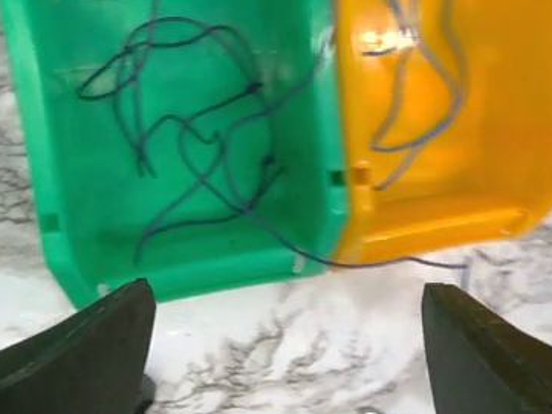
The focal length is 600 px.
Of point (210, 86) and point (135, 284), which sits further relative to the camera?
point (210, 86)

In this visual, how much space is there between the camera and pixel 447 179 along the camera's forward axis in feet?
1.119

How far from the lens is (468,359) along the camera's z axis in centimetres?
11.4

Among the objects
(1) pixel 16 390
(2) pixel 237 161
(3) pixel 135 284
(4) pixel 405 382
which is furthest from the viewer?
(4) pixel 405 382

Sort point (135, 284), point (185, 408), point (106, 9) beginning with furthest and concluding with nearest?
1. point (185, 408)
2. point (106, 9)
3. point (135, 284)

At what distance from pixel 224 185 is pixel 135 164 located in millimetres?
45

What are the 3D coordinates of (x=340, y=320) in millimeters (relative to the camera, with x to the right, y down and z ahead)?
(38, 66, 345)

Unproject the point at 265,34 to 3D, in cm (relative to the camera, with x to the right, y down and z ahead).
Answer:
(-0.5, -8.7, 30.6)

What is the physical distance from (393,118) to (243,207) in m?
0.095

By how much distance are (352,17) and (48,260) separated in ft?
0.492

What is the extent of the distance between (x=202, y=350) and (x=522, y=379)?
0.263 meters

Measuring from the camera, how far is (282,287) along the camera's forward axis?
13.19 inches

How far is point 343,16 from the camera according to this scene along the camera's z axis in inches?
9.28

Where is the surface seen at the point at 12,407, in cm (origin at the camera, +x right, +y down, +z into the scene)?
(-3.6, 2.8, 8.4)

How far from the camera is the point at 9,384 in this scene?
0.279ft

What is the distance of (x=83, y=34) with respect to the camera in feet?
0.946

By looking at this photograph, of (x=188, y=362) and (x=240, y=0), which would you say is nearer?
(x=240, y=0)

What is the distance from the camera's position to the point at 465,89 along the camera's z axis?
1.094ft

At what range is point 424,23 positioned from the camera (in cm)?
32.2

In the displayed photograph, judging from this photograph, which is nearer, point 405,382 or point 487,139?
point 487,139

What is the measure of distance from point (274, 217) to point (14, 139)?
0.433 ft

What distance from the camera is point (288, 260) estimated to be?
286mm

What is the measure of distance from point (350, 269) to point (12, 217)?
17.9 centimetres
